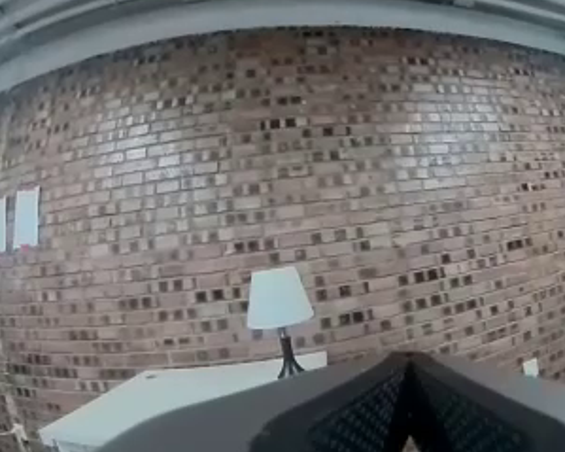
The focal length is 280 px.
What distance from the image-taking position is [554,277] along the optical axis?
1.039 meters

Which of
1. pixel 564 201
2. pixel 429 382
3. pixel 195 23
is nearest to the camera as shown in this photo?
pixel 429 382

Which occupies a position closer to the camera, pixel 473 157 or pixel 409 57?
pixel 473 157

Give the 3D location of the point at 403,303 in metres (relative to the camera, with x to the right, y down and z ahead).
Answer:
(0.506, 0.352, 1.153)

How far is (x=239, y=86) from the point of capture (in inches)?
55.22

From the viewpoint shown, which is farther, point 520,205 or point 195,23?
point 195,23

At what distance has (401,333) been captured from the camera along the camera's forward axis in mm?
1136

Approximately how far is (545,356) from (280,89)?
1977mm

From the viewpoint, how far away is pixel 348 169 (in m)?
1.268

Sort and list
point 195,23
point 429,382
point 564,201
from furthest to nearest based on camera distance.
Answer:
point 195,23
point 564,201
point 429,382

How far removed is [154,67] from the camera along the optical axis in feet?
4.888

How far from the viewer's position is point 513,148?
1171 mm

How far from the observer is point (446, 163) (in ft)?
3.976

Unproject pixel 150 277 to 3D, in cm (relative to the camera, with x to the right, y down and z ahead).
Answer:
(-58.9, 22.0, 132.3)

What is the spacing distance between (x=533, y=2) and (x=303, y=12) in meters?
1.618

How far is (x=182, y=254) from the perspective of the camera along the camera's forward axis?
1.316 meters

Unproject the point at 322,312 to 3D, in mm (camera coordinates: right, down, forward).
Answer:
(152, 369, 1199)

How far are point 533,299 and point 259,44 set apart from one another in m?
2.002

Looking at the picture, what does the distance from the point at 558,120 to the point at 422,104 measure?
3.298 ft

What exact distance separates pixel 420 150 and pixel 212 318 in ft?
3.993

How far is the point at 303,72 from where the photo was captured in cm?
137.2

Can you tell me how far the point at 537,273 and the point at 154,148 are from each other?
2.034m

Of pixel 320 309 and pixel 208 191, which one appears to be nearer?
pixel 320 309
